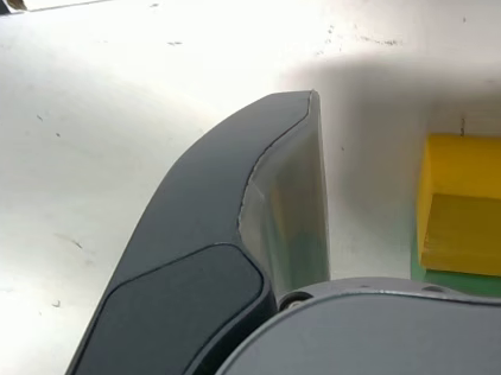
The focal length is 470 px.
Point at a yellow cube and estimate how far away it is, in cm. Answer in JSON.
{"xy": [481, 197], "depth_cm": 16.3}
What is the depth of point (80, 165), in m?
0.238
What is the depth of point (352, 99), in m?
0.193
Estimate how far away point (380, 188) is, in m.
0.218
